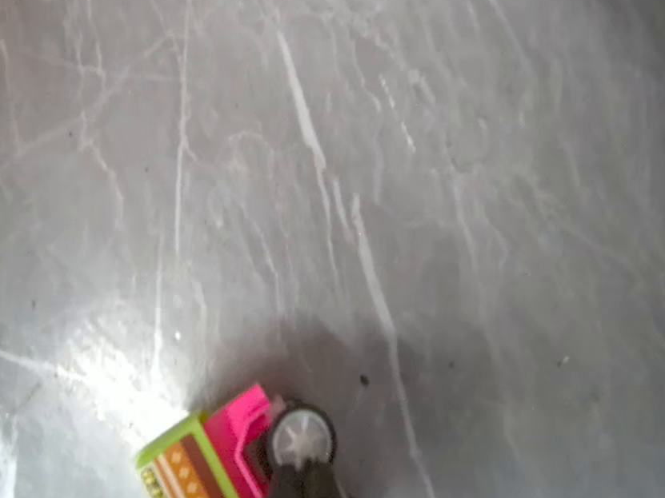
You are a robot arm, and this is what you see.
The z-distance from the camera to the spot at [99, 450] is 135 mm.
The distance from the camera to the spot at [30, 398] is 134 mm.
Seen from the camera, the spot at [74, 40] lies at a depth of 126 mm.
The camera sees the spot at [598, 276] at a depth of 128 mm.
